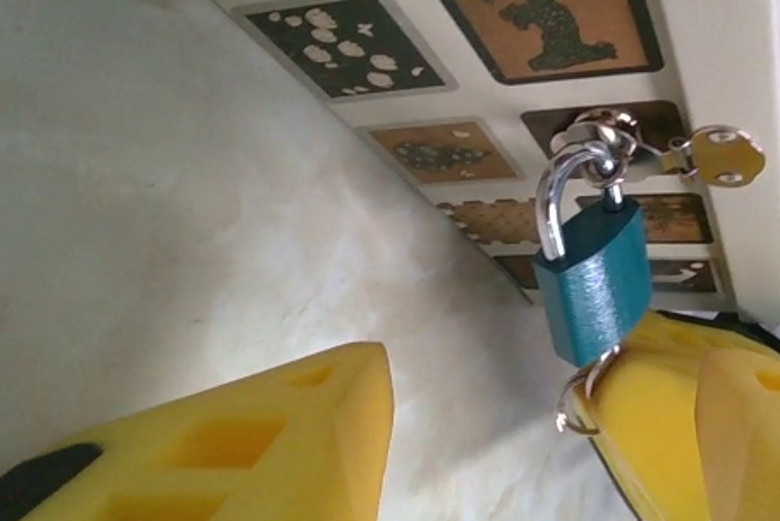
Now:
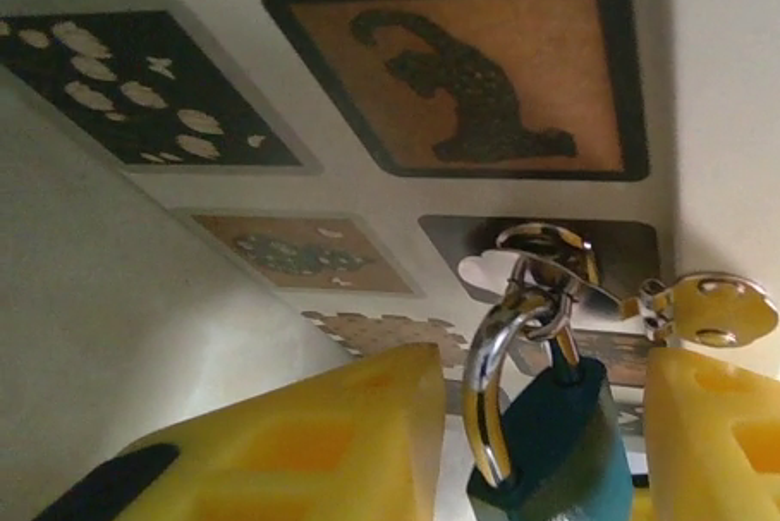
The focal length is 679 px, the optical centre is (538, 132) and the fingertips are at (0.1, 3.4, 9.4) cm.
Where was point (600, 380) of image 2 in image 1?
[636, 209]
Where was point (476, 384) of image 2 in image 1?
[545, 195]
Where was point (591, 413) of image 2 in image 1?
[627, 225]
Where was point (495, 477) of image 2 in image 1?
[553, 253]
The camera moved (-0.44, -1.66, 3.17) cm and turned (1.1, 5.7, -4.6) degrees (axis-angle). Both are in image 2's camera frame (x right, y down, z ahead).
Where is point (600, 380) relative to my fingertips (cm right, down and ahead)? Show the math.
In image 1: (636, 209)
Lens distortion: small
Corrected for the turn = (636, 209) rotated by (-1.1, -5.7, 4.6) degrees = (561, 226)
Parallax in y = 226 - 380 = -154 px
Pixels from centre = 226 - 132 = 94 px
Depth = (focal length * move down - pixels from centre * move ahead) / parallax = (679 * (-1.66) - 94 * 3.17) / (-154) = (-1127.14 - 297.98) / (-154) = -1425.12 / (-154) = 9.3 cm
Right of the camera = (x - centre x) * depth / focal length = (600 - 538) * 9.3 / 679 = 0.8 cm
Down from the camera = (y - centre y) * depth / focal length = (380 - 132) * 9.3 / 679 = 3.4 cm
Offset = (right, down, depth) - fingertips = (0.8, 3.4, 9.3) - (0.1, 3.4, 9.4) = (0.7, 0.0, -0.1) cm
Between the fingers? yes
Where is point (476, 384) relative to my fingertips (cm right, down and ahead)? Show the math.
In image 1: (545, 195)
Lens distortion: small
Corrected for the turn = (545, 195) rotated by (-1.1, -5.7, 4.6) degrees = (472, 206)
Parallax in y = 206 - 384 = -178 px
Pixels from centre = 206 - 132 = 74 px
Depth = (focal length * move down - pixels from centre * move ahead) / parallax = (679 * (-1.66) - 74 * 3.17) / (-178) = (-1127.14 - 234.58) / (-178) = -1361.72 / (-178) = 7.7 cm
Right of the camera = (x - centre x) * depth / focal length = (476 - 538) * 7.7 / 679 = -0.7 cm
Down from the camera = (y - centre y) * depth / focal length = (384 - 132) * 7.7 / 679 = 2.9 cm
Offset = (right, down, depth) - fingertips = (-0.7, 2.9, 7.7) - (0.1, 3.4, 9.4) = (-0.8, -0.5, -1.7) cm
Between the fingers? maybe
